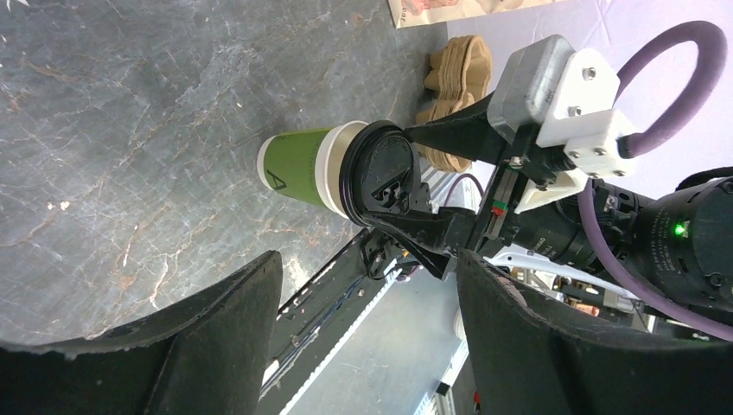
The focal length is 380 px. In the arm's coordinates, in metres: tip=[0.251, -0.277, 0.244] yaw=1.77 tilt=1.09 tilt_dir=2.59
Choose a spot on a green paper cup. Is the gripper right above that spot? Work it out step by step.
Green paper cup: at (301, 155)
Going straight down, the gripper lands at: (128, 202)
Error right in the picture ≈ 0.116 m
Error up in the picture ≈ 0.035 m
Picture right, in the arm's axes = (cos(yaw), sin(yaw)) = (cos(1.77), sin(1.77)) = (-0.198, 0.980)
Picture up, in the arm's axes = (-sin(yaw), cos(yaw)) = (-0.980, -0.198)
Move = error right * picture right + error up * picture up = 0.116 * (-0.198, 0.980) + 0.035 * (-0.980, -0.198) = (-0.057, 0.107) m
Goal = tip + move = (0.251, -0.277) + (-0.057, 0.107) = (0.194, -0.170) m
Length of the move = sqrt((-0.057)^2 + 0.107^2) = 0.121 m
Lined up (within 0.02 m)? 0.121 >= 0.02, so no
